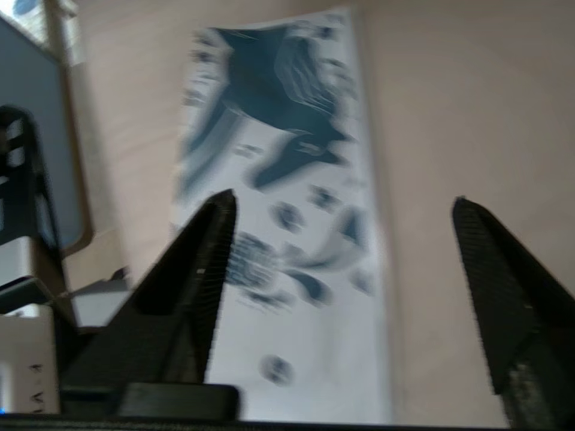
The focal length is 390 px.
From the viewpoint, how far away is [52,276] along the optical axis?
491mm

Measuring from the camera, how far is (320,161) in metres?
0.216

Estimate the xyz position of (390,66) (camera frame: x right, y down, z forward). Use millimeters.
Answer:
(62, -89, 227)

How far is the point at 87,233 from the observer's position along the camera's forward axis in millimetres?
1338

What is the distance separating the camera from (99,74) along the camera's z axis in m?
0.297

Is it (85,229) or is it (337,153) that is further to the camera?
(85,229)

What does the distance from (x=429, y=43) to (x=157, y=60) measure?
18.6 centimetres

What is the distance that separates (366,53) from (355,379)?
18.7 cm

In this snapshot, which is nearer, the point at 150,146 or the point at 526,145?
the point at 526,145

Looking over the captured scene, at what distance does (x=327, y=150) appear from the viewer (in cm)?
21.7

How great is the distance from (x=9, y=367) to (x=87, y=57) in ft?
0.998

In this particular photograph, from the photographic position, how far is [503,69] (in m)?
0.201

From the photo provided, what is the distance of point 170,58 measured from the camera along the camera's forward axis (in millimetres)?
278

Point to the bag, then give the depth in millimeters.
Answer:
(287, 180), 218 millimeters

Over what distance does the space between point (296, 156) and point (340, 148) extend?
0.026m

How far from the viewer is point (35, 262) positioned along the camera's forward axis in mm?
476

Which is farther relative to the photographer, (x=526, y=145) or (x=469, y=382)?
(x=526, y=145)

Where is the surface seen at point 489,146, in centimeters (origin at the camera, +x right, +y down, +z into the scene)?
(10.1, -3.4, 18.6)
